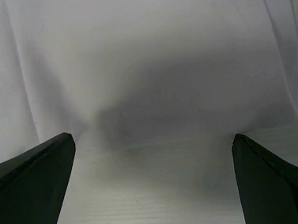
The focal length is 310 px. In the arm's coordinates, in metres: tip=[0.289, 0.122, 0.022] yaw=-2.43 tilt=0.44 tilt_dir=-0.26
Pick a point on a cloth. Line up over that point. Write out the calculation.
Cloth: pixel (150, 31)
Going straight down, the gripper lands at: (159, 130)
Offset right in the picture: about -0.004 m
Offset up in the picture: about 0.051 m
Picture right, in the arm's axes = (cos(yaw), sin(yaw)) = (cos(-2.43), sin(-2.43)) = (-0.757, -0.653)
Picture up, in the arm's axes = (-sin(yaw), cos(yaw)) = (0.653, -0.757)
Move = offset right * picture right + offset up * picture up = -0.004 * (-0.757, -0.653) + 0.051 * (0.653, -0.757) = (0.036, -0.036) m
Target = tip + move = (0.289, 0.122) + (0.036, -0.036) = (0.325, 0.086) m
Length of the move = sqrt(0.036^2 + (-0.036)^2) = 0.051 m
Lined up before the move (within 0.02 m)? 0.051 >= 0.02, so no
